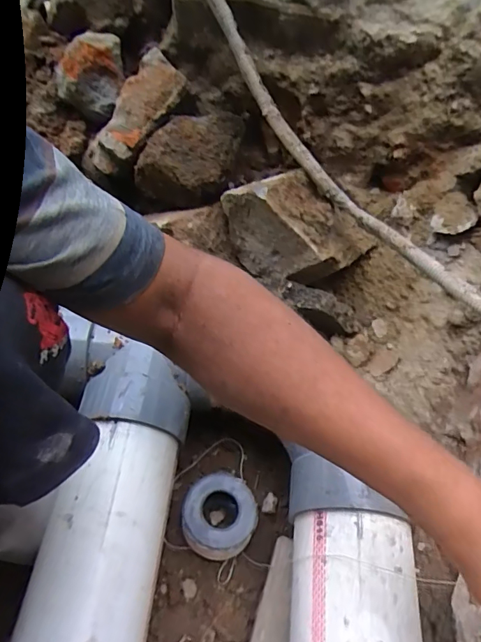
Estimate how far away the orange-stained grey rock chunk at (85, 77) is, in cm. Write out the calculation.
Edges: (92, 31), (92, 122)
Physical size ≈ 12.3 cm
Apparent size = 122 − 31 = 91 px
Focal length ≈ 460 px
Distance from the camera = focal length × physical size / apparent size = 460 × 12.3 / 91 = 62.2 cm
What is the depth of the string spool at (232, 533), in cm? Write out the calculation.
Edges: (219, 472), (219, 561)
Physical size ≈ 10.7 cm
Apparent size = 561 − 472 = 89 px
Distance from the camera = focal length × physical size / apparent size = 460 × 10.7 / 89 = 55.3 cm
